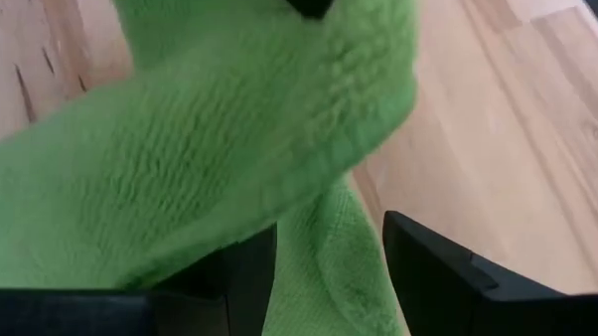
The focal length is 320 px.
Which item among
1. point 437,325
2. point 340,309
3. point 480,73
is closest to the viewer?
point 437,325

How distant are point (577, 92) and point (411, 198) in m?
0.09

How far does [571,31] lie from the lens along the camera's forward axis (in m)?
0.15

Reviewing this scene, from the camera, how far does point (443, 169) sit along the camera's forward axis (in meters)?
0.13

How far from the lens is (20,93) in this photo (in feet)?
0.45

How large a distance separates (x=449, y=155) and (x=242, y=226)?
0.10 metres

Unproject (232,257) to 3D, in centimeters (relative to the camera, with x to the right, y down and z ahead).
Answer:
(-1.5, 2.0, 7.1)

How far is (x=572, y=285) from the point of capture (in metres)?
0.12

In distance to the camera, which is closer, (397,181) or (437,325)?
(437,325)

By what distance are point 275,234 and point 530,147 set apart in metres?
0.12

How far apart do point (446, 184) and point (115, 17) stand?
16.4cm

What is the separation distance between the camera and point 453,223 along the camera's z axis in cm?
12.6

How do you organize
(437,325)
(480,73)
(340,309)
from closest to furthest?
1. (437,325)
2. (340,309)
3. (480,73)

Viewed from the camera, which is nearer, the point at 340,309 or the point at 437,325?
the point at 437,325

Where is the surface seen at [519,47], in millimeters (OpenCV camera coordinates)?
(103, -57, 149)

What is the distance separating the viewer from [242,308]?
64 mm

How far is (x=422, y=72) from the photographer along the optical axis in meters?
0.14

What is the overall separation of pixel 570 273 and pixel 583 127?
6.4 centimetres

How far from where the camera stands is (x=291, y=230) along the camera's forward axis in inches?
4.72

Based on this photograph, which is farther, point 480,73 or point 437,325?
point 480,73

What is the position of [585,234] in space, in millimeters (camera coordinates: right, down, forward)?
(114, 26, 125)

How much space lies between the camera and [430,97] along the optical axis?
0.14 metres

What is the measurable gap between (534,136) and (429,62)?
0.06 m
